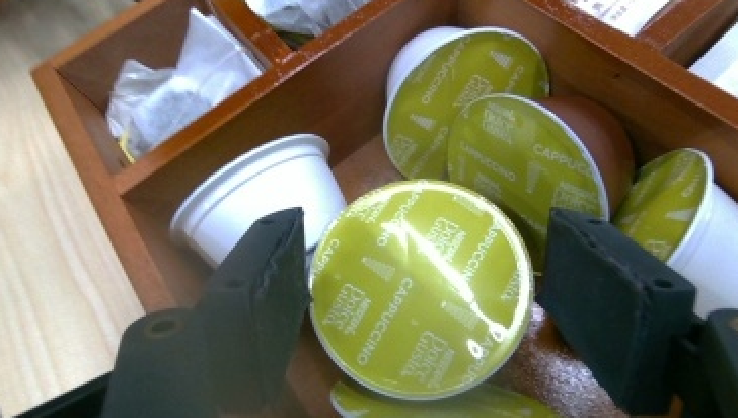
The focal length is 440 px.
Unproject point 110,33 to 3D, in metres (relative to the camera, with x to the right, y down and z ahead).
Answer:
(-0.087, -0.059, 0.151)

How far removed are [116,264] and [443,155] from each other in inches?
5.06

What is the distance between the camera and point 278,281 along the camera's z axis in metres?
0.077

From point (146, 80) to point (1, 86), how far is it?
0.428ft

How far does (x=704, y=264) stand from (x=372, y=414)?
0.072 metres

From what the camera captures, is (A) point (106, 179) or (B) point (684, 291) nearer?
(B) point (684, 291)

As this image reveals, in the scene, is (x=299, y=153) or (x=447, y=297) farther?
(x=299, y=153)

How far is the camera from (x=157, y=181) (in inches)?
4.77

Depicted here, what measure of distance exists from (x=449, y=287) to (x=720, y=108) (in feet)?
0.239

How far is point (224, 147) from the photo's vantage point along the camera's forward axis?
0.127 metres

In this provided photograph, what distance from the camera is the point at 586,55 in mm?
114

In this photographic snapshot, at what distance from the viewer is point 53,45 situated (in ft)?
0.786

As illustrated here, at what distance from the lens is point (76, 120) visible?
0.438 feet

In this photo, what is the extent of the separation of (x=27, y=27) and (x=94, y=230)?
152 millimetres

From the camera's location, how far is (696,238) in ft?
0.276

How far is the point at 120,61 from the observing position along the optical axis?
0.157 m

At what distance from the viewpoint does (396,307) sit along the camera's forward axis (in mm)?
101

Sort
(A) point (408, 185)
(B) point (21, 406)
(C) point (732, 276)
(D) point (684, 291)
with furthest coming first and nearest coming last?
(B) point (21, 406), (A) point (408, 185), (C) point (732, 276), (D) point (684, 291)

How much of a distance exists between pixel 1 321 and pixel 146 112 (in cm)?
9.8

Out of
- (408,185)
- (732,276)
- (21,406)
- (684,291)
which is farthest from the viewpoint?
(21,406)

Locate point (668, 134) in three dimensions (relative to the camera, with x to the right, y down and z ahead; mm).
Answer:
(75, -19, 107)

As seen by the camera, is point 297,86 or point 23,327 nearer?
point 297,86

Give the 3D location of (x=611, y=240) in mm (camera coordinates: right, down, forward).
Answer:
(43, 6, 76)
